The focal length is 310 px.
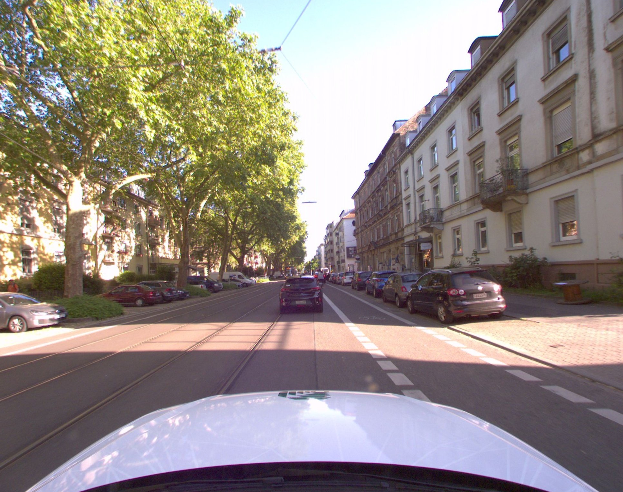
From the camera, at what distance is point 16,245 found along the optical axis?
2292cm

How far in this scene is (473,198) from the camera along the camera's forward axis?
1959 cm

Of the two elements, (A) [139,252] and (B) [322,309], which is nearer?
(B) [322,309]

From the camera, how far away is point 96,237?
32043 millimetres

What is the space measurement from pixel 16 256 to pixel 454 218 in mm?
32112

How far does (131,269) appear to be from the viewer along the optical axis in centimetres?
3832

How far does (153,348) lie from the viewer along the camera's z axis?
6.59 metres

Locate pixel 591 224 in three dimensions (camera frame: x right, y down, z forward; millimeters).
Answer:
(10118, -700, 11825)

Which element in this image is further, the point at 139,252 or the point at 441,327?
the point at 139,252

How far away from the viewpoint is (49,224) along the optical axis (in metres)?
26.2

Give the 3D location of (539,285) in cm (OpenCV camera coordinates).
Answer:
(943, 166, 1323)

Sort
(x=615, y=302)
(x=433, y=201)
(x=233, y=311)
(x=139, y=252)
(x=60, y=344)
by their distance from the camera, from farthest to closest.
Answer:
1. (x=139, y=252)
2. (x=433, y=201)
3. (x=233, y=311)
4. (x=615, y=302)
5. (x=60, y=344)

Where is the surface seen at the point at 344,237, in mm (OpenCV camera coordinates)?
(7985, -1837, 78128)

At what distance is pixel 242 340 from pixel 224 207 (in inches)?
798

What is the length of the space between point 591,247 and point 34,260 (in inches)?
1374

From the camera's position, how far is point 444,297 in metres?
9.12

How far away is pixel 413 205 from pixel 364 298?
14.1 meters

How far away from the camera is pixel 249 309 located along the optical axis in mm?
13759

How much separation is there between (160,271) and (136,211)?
975 centimetres

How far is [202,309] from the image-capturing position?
1517 cm

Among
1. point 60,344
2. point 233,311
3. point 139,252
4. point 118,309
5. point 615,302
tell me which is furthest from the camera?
point 139,252

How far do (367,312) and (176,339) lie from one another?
23.0 feet

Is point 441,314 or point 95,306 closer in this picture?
point 441,314
